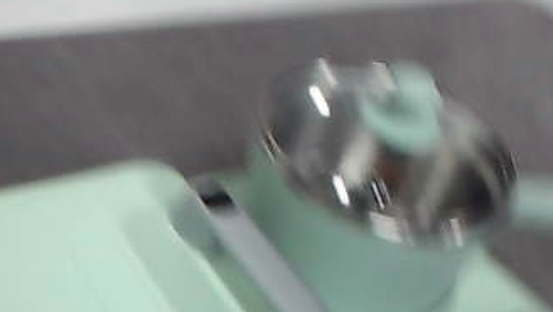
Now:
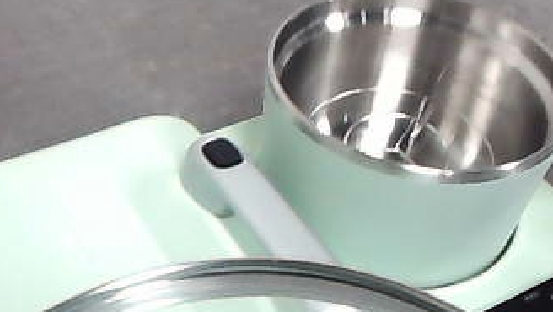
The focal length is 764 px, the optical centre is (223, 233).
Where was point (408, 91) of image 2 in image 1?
[373, 162]
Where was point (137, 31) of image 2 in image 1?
[117, 90]
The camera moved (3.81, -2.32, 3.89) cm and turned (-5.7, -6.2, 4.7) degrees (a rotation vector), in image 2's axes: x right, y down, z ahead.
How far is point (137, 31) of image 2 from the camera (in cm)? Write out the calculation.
In image 1: (117, 90)
Lens distortion: small
With the camera's turn undone = (117, 90) rotated by (5.7, 6.2, -4.7) degrees = (184, 17)
Parallax in x = 184 - 137 = 47 px
Pixels from centre = 184 - 223 = -39 px
Depth = (focal length * move right - pixels from centre * move ahead) / parallax = (764 * 3.81 - (-39) * 3.89) / 47 = (2910.84 - (-151.71)) / 47 = 3062.55 / 47 = 65.2 cm
